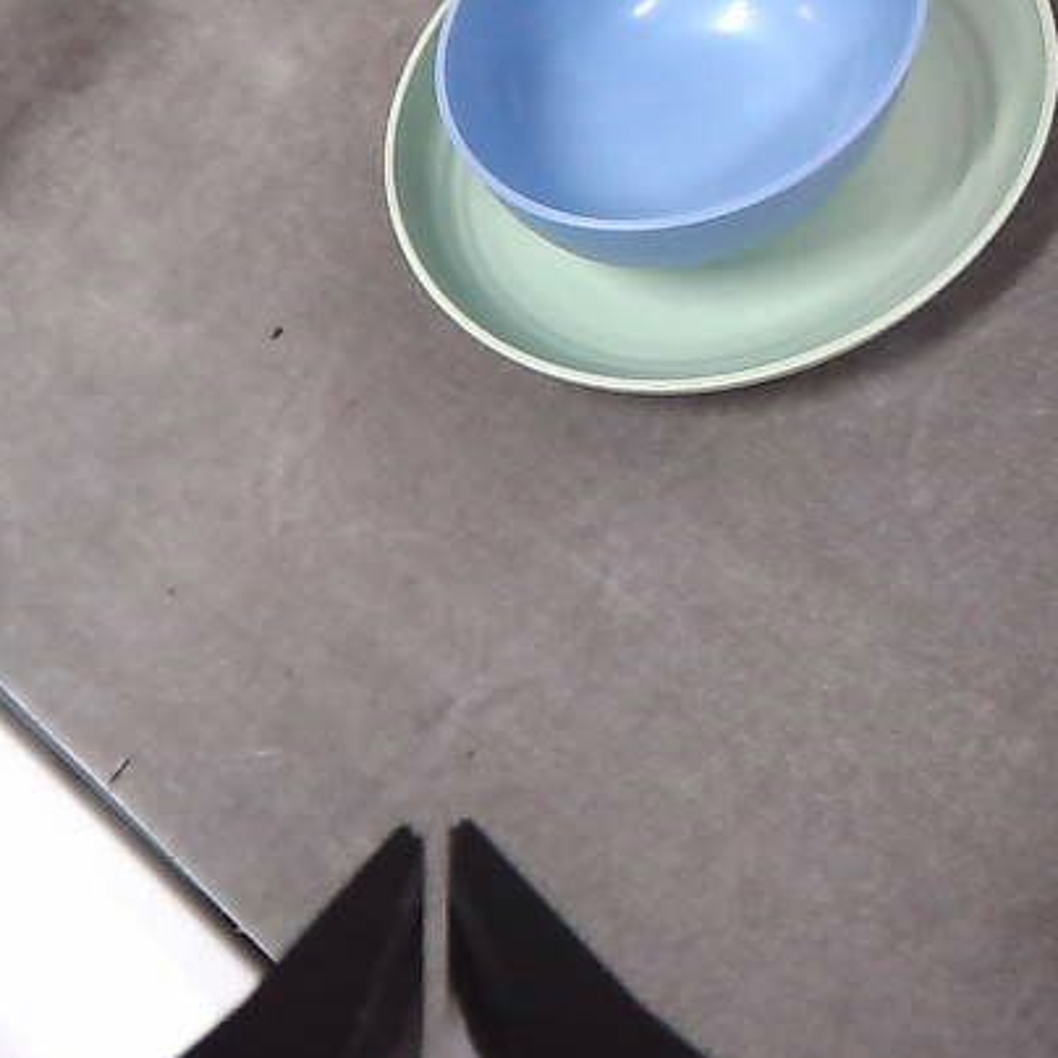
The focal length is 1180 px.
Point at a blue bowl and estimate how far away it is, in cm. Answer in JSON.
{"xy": [661, 111], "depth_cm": 38.7}
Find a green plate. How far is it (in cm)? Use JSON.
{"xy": [760, 315], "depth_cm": 35.3}
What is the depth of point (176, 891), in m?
0.352
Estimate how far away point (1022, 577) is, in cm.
31.1
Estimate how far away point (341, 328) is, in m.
0.403
